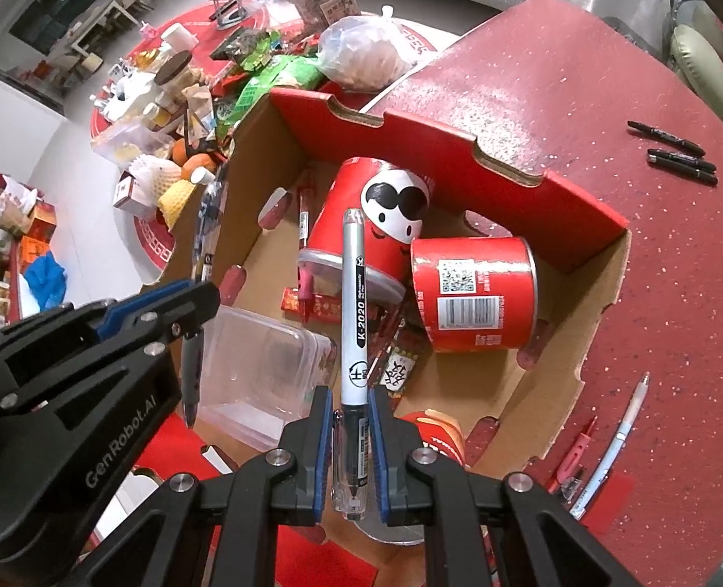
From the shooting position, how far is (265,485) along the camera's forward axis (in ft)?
0.202

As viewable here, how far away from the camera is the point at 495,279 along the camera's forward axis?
154mm

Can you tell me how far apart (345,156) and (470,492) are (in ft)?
0.757

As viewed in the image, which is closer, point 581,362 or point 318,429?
point 318,429

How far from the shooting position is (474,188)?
185 mm

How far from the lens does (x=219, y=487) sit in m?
0.063

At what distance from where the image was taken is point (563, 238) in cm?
17.2

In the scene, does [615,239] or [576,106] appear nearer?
[615,239]

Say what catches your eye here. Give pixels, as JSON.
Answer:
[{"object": "clear plastic tub", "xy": [252, 367]}, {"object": "pale blue pen", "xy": [614, 443]}, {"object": "clear cap", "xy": [350, 499]}]

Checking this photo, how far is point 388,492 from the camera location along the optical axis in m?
0.065

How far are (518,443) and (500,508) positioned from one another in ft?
0.352

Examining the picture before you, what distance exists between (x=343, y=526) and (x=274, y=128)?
1.040 ft

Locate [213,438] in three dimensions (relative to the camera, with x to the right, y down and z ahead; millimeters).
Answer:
(-127, 123, 230)

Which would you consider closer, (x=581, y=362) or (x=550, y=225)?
(x=581, y=362)

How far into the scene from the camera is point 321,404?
0.102 m

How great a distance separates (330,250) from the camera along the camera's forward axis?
17.5cm

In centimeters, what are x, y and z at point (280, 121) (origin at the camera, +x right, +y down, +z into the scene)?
(-6.1, -13.3, 21.3)

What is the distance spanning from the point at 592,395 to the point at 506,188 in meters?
0.163
